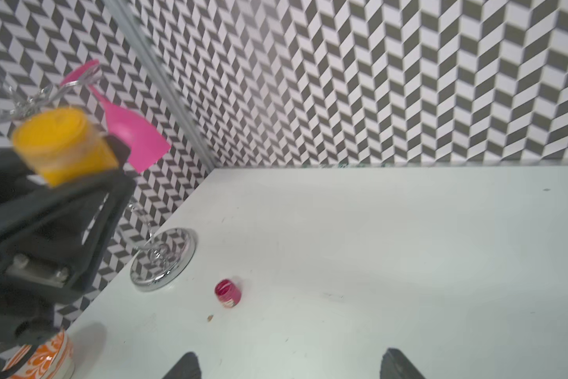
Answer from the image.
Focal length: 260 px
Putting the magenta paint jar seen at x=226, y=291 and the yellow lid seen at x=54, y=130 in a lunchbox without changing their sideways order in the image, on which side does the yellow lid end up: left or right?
Left
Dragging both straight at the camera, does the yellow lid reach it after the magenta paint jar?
No
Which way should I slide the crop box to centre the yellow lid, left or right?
Left
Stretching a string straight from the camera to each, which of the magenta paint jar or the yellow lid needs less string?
The yellow lid
